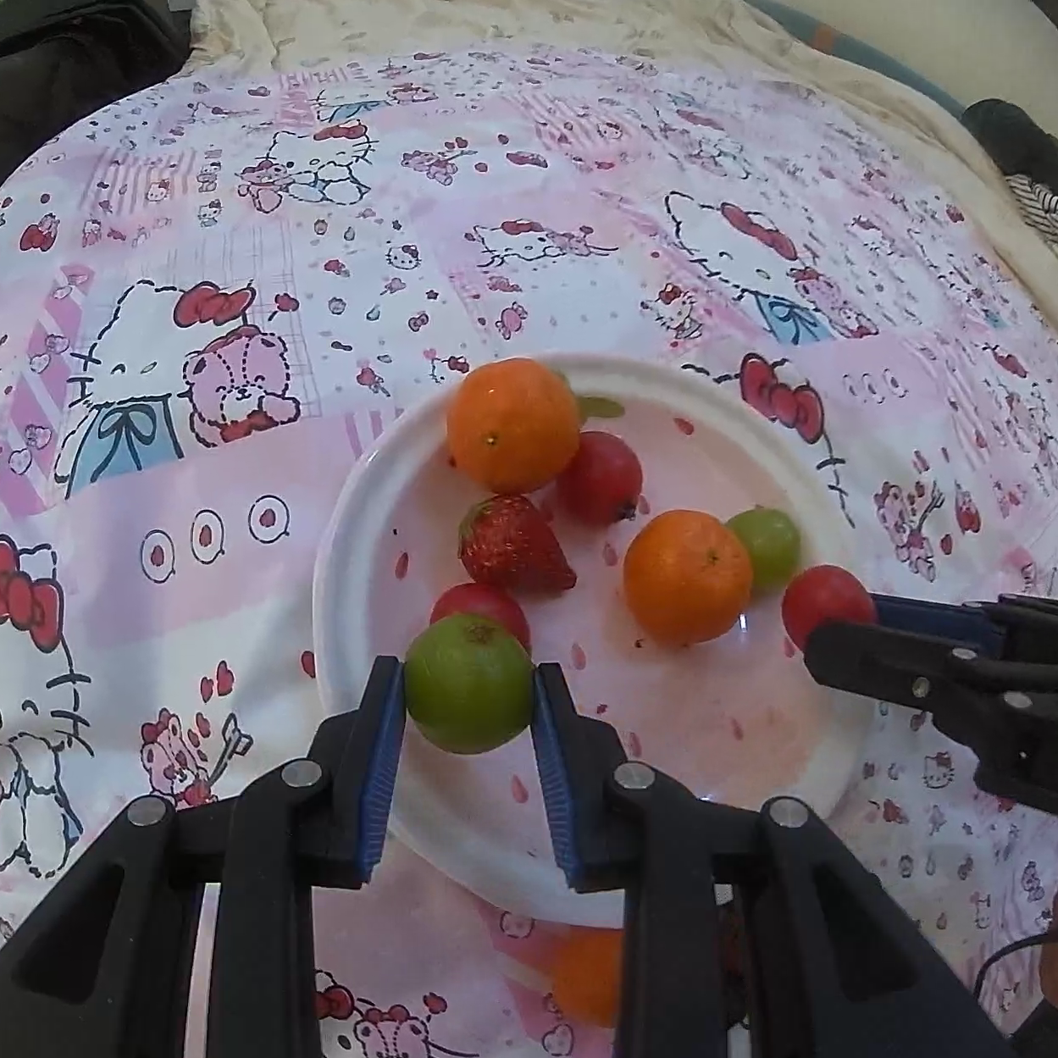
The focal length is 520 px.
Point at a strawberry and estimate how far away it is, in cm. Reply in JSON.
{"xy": [506, 545], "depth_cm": 15.9}
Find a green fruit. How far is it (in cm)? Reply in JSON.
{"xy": [468, 674], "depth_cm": 11.0}
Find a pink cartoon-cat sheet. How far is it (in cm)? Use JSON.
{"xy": [139, 384], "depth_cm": 17.9}
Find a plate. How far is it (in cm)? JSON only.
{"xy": [732, 717], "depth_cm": 16.2}
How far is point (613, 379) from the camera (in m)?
0.19
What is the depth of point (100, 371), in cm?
18.8
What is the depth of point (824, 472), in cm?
19.5
